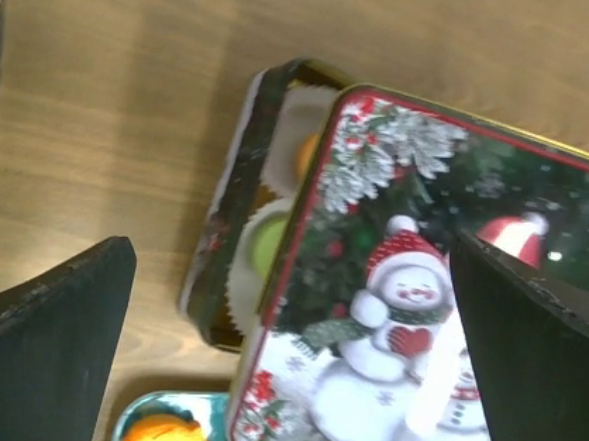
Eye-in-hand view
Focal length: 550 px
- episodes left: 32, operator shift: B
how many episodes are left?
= 32 episodes
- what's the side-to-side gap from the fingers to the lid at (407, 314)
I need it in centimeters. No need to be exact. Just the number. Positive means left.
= -5
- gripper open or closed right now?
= open
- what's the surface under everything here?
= light brown wood-look surface
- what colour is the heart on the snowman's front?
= The heart is red.
